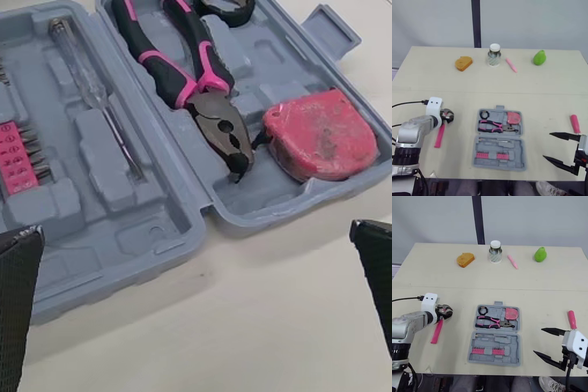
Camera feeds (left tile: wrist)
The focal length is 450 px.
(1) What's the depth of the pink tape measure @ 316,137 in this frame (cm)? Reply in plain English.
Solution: The camera sees the pink tape measure @ 316,137 at a depth of 26.2cm.
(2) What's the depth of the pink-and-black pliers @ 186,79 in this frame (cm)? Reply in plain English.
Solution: The camera sees the pink-and-black pliers @ 186,79 at a depth of 27.4cm.
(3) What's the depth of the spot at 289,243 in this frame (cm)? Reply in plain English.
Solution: The camera sees the spot at 289,243 at a depth of 25.3cm.
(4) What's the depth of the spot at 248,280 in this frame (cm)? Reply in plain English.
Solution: The camera sees the spot at 248,280 at a depth of 23.9cm.
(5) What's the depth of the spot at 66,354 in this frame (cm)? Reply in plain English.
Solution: The camera sees the spot at 66,354 at a depth of 20.4cm.
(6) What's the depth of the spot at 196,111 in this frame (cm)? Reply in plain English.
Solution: The camera sees the spot at 196,111 at a depth of 26.8cm.
